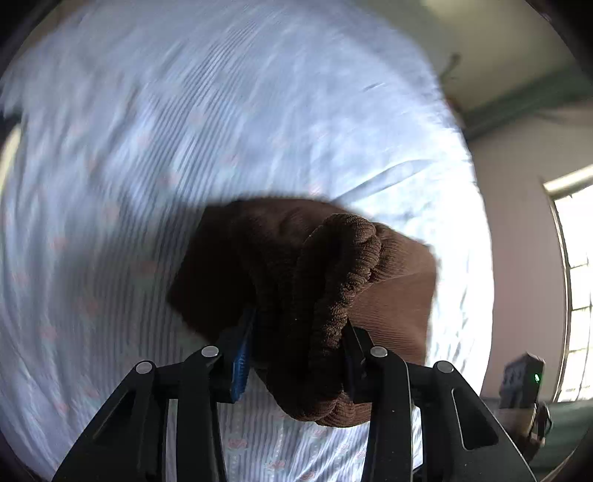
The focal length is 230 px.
### Say which is nearer to the lens: the point at column 243, row 88 or the point at column 446, row 127.
point at column 243, row 88

### Say which is nearer to the lens: the point at column 320, row 82 or the point at column 273, row 295.
point at column 273, row 295

### Say which is nearer to the lens: the point at column 468, row 141 or the point at column 207, row 365.
point at column 207, row 365

### What is the distance between the point at column 207, row 365 and the point at column 320, row 82, measured point to point (cm)?
43.0

### Depth of the point at column 367, row 197 from the viewer (cm)?
30.9

### From the point at column 367, row 197, how far is the point at column 273, row 295 (cm)?
24.4

### How far from the point at column 243, row 88 is the point at column 446, row 127 (cm)?
85.2

